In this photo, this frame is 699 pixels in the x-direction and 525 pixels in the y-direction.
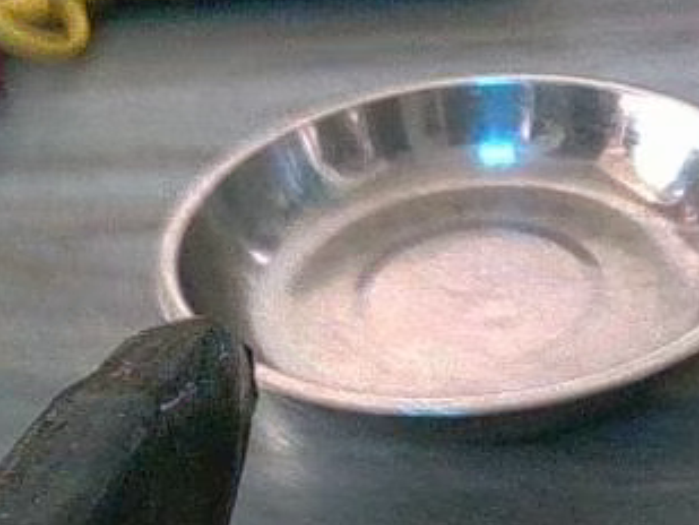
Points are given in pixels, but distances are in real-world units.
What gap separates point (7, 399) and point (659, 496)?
0.174m

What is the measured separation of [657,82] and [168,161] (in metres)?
0.190

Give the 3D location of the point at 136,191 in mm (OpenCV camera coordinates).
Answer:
(-76, -25, 342)

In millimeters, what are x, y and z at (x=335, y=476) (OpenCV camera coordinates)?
(-3, 50, 213)

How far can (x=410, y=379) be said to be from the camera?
0.222 metres

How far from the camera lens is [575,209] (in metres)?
0.263

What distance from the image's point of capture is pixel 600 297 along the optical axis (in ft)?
0.766

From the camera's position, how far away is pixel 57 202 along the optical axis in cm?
34.5

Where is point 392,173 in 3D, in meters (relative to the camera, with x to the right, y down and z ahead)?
(0.014, -0.028, 0.287)

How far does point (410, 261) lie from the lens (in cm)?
26.4

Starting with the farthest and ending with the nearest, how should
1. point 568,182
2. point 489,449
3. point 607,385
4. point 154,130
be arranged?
1. point 154,130
2. point 568,182
3. point 489,449
4. point 607,385

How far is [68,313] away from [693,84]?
0.780ft

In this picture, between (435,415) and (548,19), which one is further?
(548,19)

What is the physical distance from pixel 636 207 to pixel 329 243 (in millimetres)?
90

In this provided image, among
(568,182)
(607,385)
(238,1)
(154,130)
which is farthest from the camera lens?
(238,1)

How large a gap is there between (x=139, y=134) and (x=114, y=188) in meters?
0.044

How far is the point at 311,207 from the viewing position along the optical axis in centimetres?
27.7

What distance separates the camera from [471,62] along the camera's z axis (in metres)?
0.391

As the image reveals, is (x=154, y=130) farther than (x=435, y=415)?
Yes

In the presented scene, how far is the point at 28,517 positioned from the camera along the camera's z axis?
6.6 cm

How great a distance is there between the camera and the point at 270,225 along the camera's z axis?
0.270 m

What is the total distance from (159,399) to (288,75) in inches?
13.42

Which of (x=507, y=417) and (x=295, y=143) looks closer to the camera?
(x=507, y=417)
